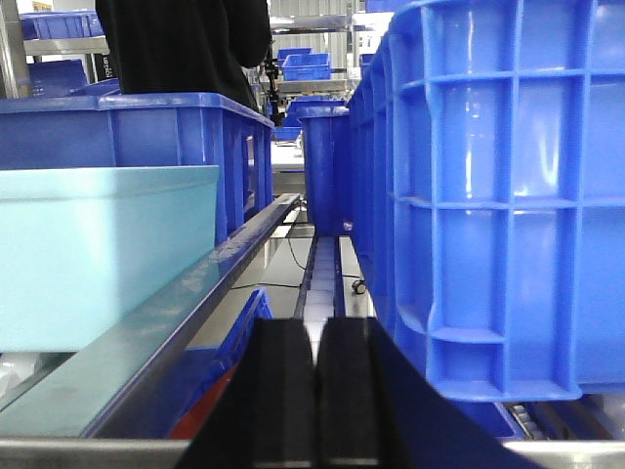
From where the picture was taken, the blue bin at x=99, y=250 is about 281 millimeters away.
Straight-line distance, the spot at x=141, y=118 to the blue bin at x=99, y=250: 235 millimeters.
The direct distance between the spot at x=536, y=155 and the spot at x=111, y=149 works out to 410 millimeters.
